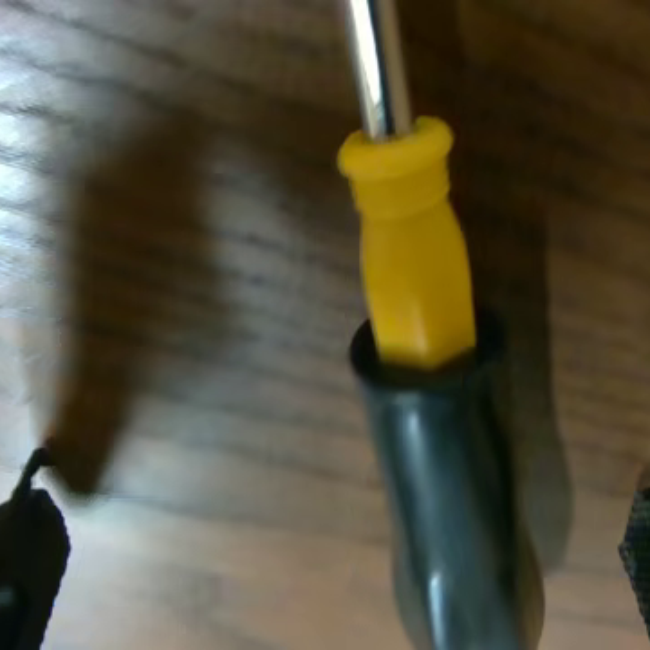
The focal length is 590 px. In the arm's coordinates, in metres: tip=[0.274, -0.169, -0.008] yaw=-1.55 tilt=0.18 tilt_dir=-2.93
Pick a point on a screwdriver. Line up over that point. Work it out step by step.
Screwdriver: at (427, 351)
Going straight down, the gripper lands at: (337, 514)
Offset right in the image ≈ 0.009 m
Offset up in the image ≈ 0.045 m
Image right, in the arm's axes = (cos(yaw), sin(yaw)) = (cos(-1.55), sin(-1.55)) = (0.021, -1.000)
Image up, in the arm's axes = (-sin(yaw), cos(yaw)) = (1.000, 0.021)
Move = offset right · image right + offset up · image up = 0.009 · (0.021, -1.000) + 0.045 · (1.000, 0.021) = (0.045, -0.008) m
Goal = tip + move = (0.274, -0.169) + (0.045, -0.008) = (0.319, -0.177) m
Distance to move = √(0.045² + (-0.008)²) = 0.046 m
Lined up before the move (within 0.02 m)? 0.046 ≥ 0.02, so no
